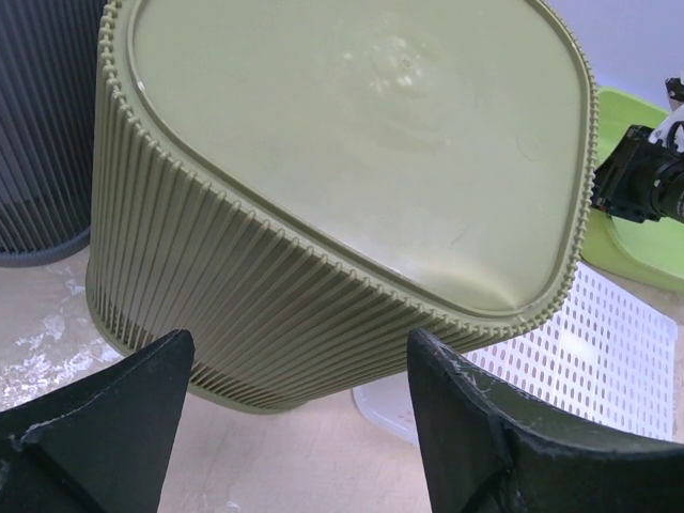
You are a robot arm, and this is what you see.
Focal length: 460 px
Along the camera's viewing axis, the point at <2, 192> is 11 inches out.
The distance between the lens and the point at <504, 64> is 8 inches.
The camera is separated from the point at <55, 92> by 9 inches.
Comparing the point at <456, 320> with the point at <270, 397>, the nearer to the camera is the point at <456, 320>.
